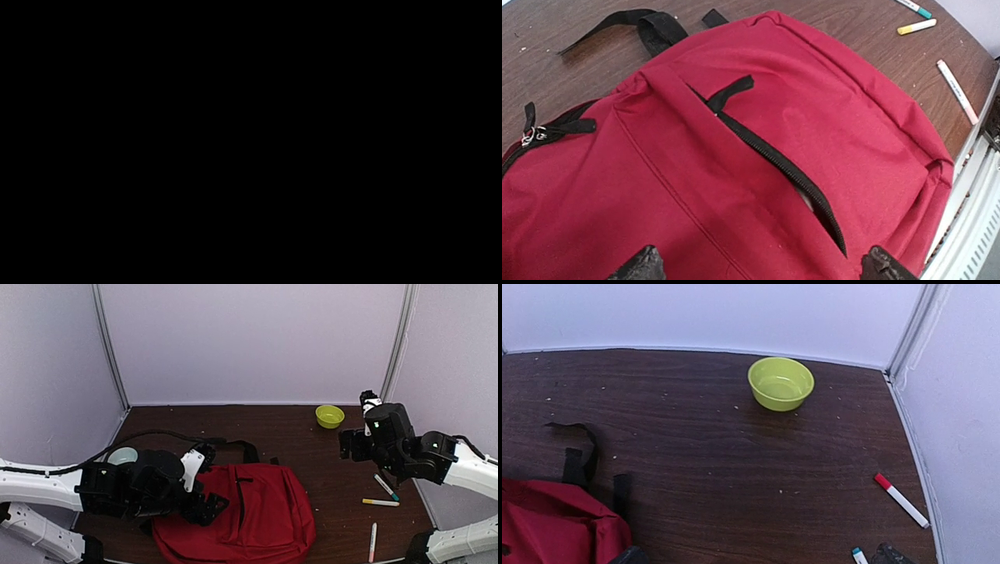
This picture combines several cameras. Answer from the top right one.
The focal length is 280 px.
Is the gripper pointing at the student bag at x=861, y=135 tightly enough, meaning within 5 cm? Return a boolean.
False
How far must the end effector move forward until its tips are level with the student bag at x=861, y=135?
Approximately 15.0 cm
